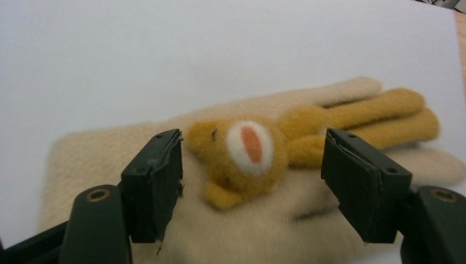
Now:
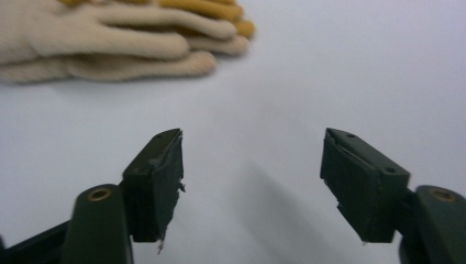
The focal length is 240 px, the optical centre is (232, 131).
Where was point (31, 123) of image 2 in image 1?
out of view
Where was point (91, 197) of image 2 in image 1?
on the gripper
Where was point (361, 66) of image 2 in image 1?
[102, 111]
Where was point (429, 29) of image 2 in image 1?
[210, 37]
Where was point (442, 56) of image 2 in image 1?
[215, 73]
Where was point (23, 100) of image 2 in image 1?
out of view
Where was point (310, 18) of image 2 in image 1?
[57, 47]
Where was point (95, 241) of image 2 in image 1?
on the gripper
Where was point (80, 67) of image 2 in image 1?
out of view
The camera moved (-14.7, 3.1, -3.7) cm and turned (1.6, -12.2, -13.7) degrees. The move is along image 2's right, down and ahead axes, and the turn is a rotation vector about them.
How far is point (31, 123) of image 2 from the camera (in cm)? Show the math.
In image 1: out of view, so can't triangulate
Depth by eye ~ 16.8 cm
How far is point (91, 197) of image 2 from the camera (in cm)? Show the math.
In image 1: it moves with the camera, so can't triangulate
Depth by eye ~ 6.5 cm
